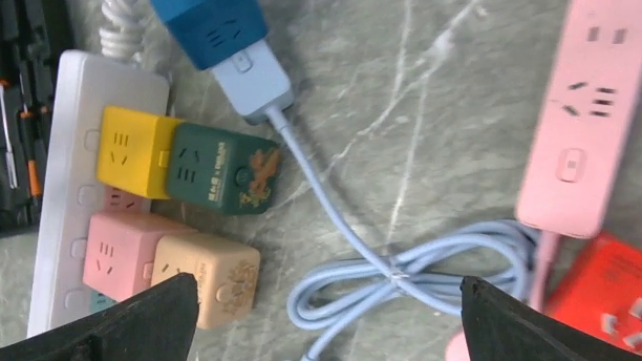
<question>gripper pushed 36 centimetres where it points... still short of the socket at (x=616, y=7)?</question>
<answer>Nope</answer>
